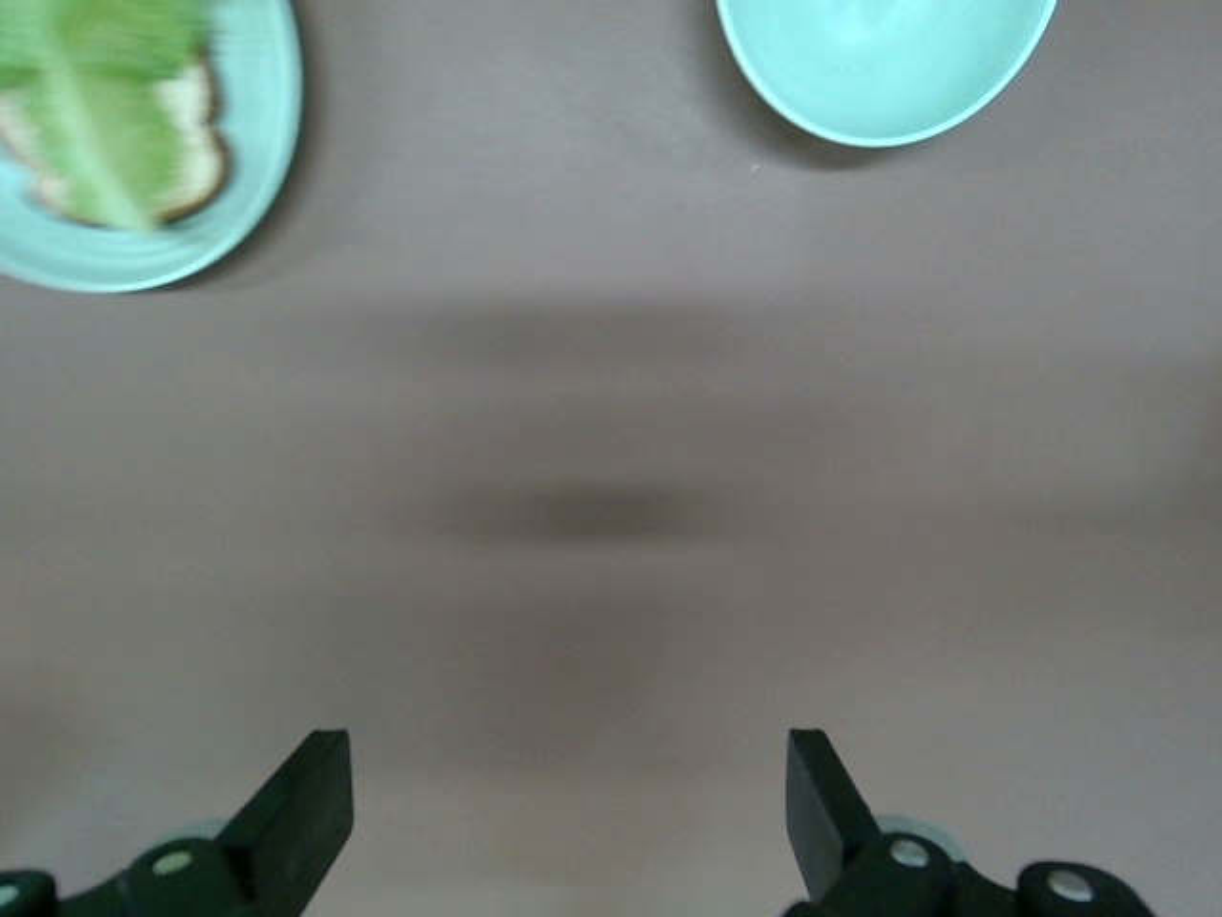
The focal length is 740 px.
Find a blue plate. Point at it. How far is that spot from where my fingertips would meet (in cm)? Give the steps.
Where the fingertips would meet: pixel (570, 746), depth ≈ 16.4 cm
Blue plate: pixel (863, 71), depth ≈ 32.2 cm
Ahead = object depth - fingertip depth = 32.2 - 16.4 = 15.8 cm
Right of the fingertips ≈ 11.9 cm
Down from the fingertips ≈ -23.5 cm
Straight-line distance = √(ahead² + right² + down²) = √(15.8² + 11.9² + (-23.5)²) = 30.7 cm
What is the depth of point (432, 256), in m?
0.358
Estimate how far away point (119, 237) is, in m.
0.350
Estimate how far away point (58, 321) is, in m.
0.366
